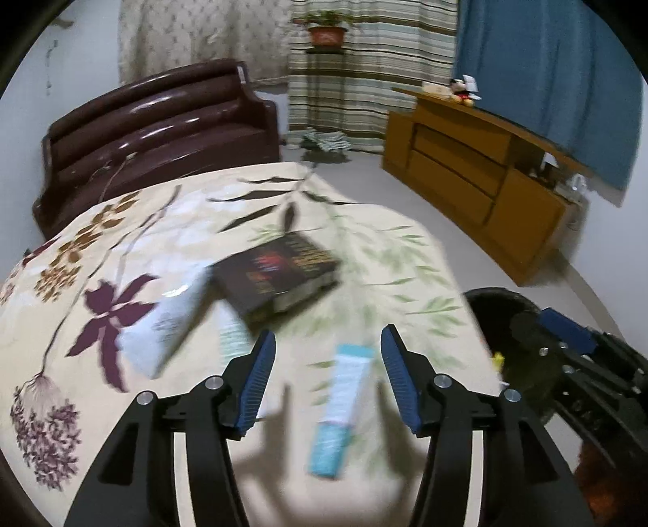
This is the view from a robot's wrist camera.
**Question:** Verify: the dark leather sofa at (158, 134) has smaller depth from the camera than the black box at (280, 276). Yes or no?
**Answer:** No

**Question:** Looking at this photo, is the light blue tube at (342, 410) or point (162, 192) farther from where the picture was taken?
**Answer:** Point (162, 192)

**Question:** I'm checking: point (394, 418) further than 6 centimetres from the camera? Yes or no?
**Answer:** Yes

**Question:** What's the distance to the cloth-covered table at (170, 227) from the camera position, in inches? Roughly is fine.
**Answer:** 11 inches

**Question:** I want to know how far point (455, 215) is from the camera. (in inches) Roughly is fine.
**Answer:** 52 inches

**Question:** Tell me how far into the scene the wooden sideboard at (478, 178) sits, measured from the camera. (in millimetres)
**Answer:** 1060 millimetres

